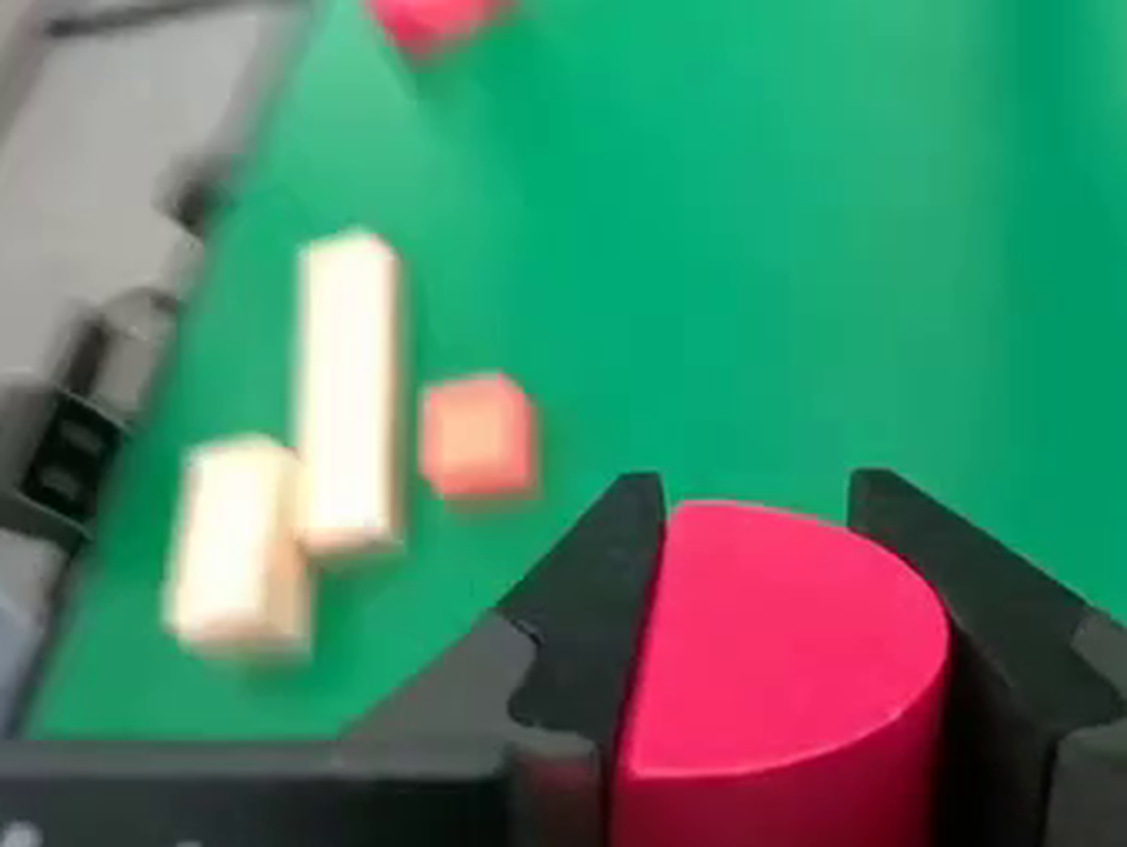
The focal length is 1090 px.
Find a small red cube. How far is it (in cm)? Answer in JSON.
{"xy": [471, 435], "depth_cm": 34.6}
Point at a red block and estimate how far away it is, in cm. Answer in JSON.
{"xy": [781, 671], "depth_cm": 7.0}
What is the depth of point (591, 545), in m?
0.087
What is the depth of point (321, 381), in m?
0.377
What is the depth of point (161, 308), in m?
0.449
